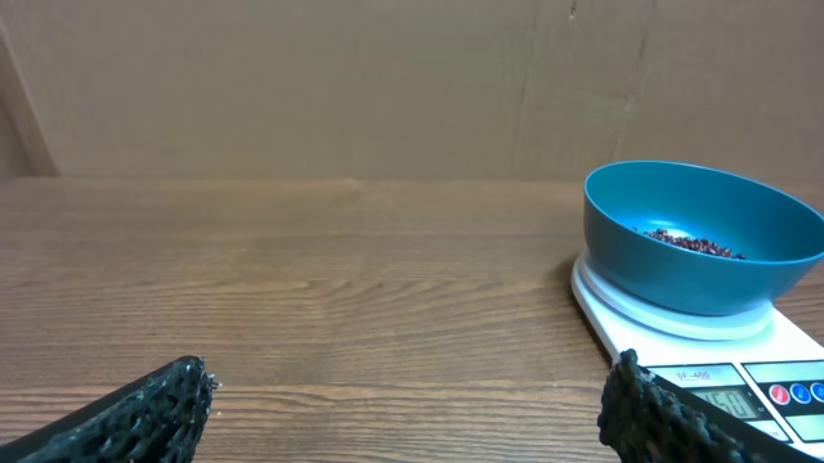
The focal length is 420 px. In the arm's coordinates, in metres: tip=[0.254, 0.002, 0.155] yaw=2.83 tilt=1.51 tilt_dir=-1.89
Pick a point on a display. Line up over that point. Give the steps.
Display: at (734, 400)
Spot straight below the gripper: below the picture
Error right in the picture ≈ 0.214 m
Error up in the picture ≈ 0.112 m
Picture right, in the arm's axes = (cos(yaw), sin(yaw)) = (cos(2.83), sin(2.83)) = (-0.952, 0.307)
Picture up, in the arm's axes = (-sin(yaw), cos(yaw)) = (-0.307, -0.952)
Move = error right × picture right + error up × picture up = 0.214 × (-0.952, 0.307) + 0.112 × (-0.307, -0.952) = (-0.238, -0.041) m
Target = tip + move = (0.254, 0.002) + (-0.238, -0.041) = (0.016, -0.039) m
Length of the move = √((-0.238)² + (-0.041)²) = 0.242 m
Lined up before moving (within 0.02 m)? 0.242 ≥ 0.02, so no
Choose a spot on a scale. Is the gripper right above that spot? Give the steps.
Scale: at (742, 359)
Spot straight below the gripper: below the picture
Error right in the picture ≈ 0.238 m
Error up in the picture ≈ 0.143 m
Picture right, in the arm's axes = (cos(yaw), sin(yaw)) = (cos(2.83), sin(2.83)) = (-0.952, 0.307)
Picture up, in the arm's axes = (-sin(yaw), cos(yaw)) = (-0.307, -0.952)
Move = error right × picture right + error up × picture up = 0.238 × (-0.952, 0.307) + 0.143 × (-0.307, -0.952) = (-0.270, -0.063) m
Target = tip + move = (0.254, 0.002) + (-0.270, -0.063) = (-0.016, -0.061) m
Length of the move = √((-0.270)² + (-0.063)²) = 0.277 m
Lined up (within 0.02 m)? 0.277 ≥ 0.02, so no
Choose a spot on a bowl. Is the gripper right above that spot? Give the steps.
Bowl: at (699, 201)
Spot straight below the gripper: below the picture
Error right in the picture ≈ 0.272 m
Error up in the picture ≈ 0.285 m
Picture right, in the arm's axes = (cos(yaw), sin(yaw)) = (cos(2.83), sin(2.83)) = (-0.952, 0.307)
Picture up, in the arm's axes = (-sin(yaw), cos(yaw)) = (-0.307, -0.952)
Move = error right × picture right + error up × picture up = 0.272 × (-0.952, 0.307) + 0.285 × (-0.307, -0.952) = (-0.346, -0.188) m
Target = tip + move = (0.254, 0.002) + (-0.346, -0.188) = (-0.092, -0.186) m
Length of the move = √((-0.346)² + (-0.188)²) = 0.394 m
Lined up (within 0.02 m)? 0.394 ≥ 0.02, so no
